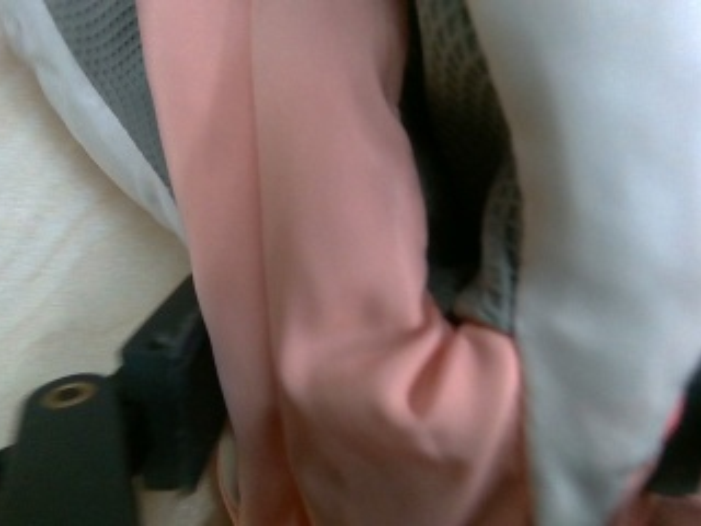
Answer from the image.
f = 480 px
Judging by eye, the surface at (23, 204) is 9.9 cm from the camera.
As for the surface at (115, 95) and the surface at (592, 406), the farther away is the surface at (115, 95).
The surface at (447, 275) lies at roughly 6.6 cm from the camera.
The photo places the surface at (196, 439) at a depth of 7.4 cm.
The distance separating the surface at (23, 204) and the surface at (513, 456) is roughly 10.3 cm.
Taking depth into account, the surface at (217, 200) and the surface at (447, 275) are 3.4 cm apart.
